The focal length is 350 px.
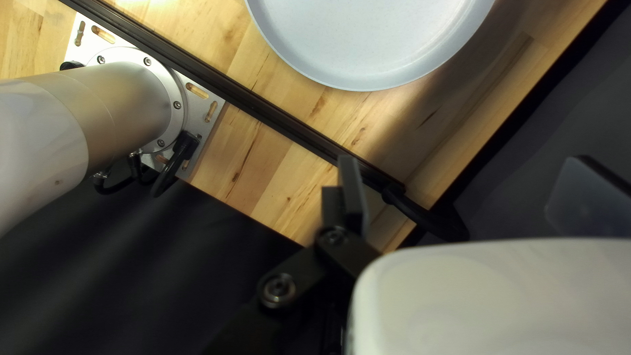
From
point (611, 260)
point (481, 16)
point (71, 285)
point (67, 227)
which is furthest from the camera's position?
point (67, 227)

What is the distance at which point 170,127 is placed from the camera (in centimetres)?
42.7

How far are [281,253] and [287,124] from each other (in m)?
0.194

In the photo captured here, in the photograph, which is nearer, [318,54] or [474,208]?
[318,54]

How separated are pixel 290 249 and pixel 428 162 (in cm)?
22.1

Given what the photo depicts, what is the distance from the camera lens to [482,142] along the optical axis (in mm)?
400

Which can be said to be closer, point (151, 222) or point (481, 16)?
point (481, 16)

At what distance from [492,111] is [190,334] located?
1.369 ft

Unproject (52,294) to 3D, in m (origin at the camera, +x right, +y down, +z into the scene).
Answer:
(-0.277, 0.127, 0.371)

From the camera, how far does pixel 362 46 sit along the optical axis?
0.371 metres

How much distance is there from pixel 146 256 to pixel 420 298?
0.439 m

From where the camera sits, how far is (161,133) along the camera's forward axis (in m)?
0.427

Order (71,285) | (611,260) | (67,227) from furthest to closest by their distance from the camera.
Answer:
(67,227) > (71,285) > (611,260)

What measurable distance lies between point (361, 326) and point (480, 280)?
26mm

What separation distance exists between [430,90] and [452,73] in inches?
1.12

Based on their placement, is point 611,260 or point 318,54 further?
point 318,54

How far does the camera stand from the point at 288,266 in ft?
0.327

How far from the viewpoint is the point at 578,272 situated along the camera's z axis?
70 millimetres

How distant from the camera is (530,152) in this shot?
38.1 cm

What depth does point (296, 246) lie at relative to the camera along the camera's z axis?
0.483 metres

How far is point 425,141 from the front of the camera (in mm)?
407

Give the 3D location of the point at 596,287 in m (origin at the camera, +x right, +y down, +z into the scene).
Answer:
(0.055, 0.022, 0.067)

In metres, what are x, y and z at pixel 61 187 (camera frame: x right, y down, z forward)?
(-0.192, 0.010, 0.268)
